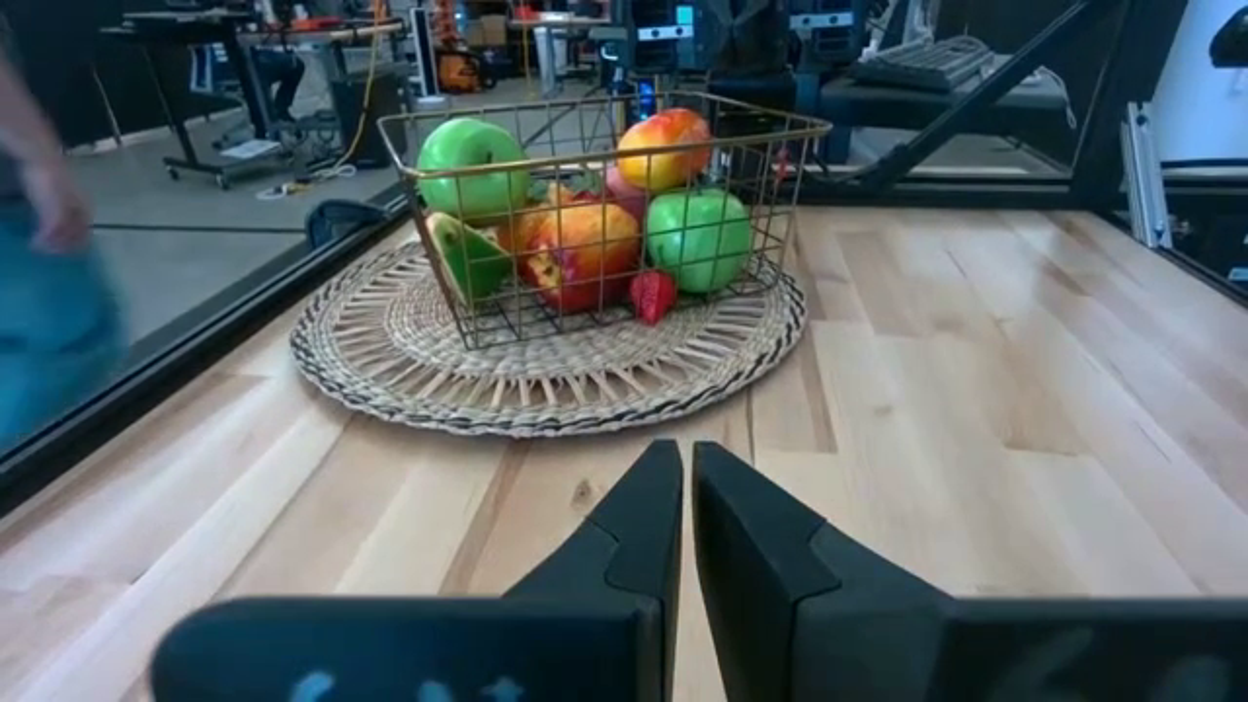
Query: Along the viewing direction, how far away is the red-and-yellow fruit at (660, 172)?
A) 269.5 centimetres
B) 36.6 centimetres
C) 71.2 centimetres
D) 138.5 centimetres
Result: B
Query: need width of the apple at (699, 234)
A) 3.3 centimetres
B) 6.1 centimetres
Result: B
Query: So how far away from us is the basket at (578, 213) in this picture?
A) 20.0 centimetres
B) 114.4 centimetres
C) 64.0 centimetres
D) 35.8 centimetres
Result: D
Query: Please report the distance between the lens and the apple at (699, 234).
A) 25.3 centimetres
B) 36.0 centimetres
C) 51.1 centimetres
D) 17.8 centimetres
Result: B
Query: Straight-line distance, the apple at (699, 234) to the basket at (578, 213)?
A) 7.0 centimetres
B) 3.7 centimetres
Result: A
